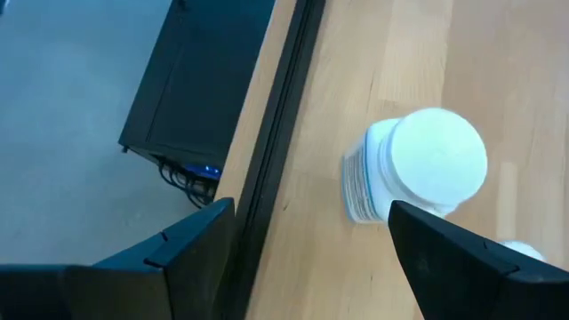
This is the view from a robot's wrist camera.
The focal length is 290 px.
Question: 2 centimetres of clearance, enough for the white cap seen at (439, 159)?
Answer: No

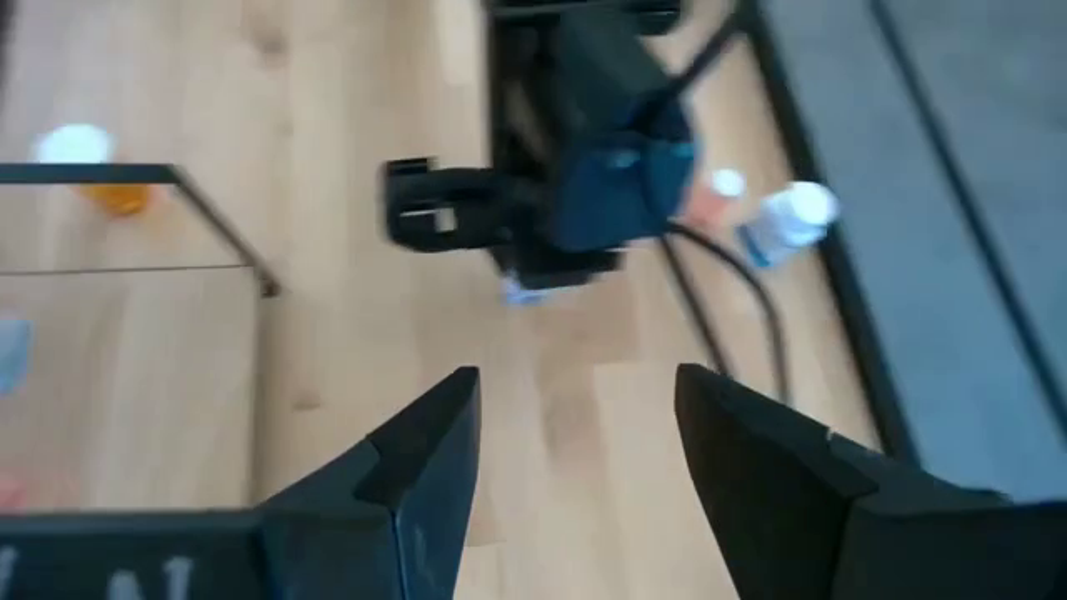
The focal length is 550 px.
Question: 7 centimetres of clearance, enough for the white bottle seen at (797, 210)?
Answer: Yes

